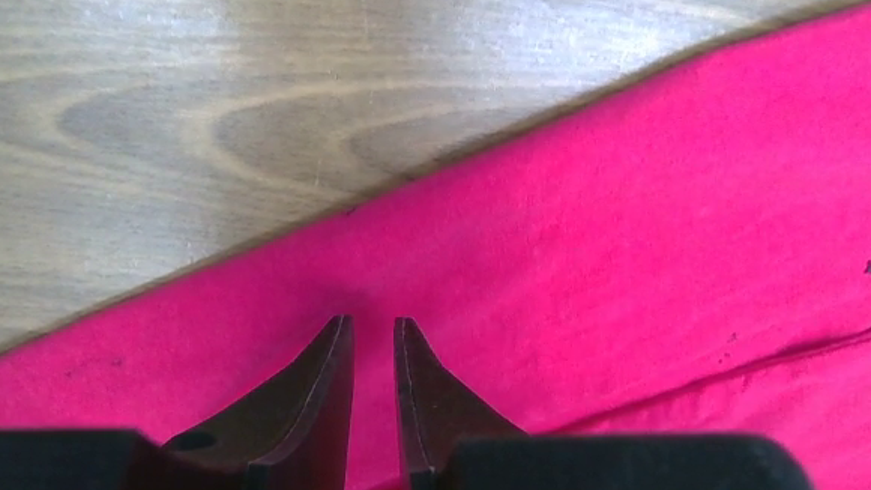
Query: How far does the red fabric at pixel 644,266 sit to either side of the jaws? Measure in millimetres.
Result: Around 81 millimetres to the right.
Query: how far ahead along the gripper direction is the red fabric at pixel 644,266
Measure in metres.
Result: Something like 0.029 metres.
